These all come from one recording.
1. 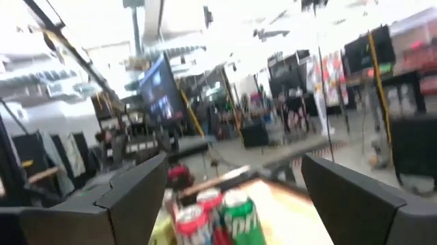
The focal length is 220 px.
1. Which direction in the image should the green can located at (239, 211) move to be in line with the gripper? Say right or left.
Left.
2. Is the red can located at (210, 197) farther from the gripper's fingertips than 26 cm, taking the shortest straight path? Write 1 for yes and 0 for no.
1
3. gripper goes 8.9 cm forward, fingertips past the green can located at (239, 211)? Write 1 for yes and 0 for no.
0
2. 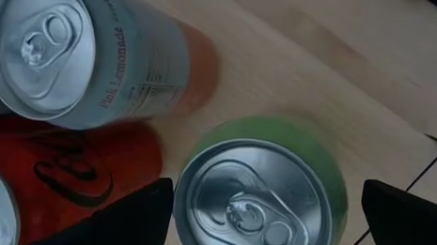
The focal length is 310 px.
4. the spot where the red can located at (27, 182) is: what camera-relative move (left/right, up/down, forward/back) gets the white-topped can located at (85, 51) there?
3.9 cm left, 5.1 cm down, 2.5 cm forward.
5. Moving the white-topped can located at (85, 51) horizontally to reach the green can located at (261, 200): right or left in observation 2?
Right.
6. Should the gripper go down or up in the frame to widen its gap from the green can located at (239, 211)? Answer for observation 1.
Up.
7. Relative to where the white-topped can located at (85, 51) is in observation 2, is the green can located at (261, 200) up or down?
Down.
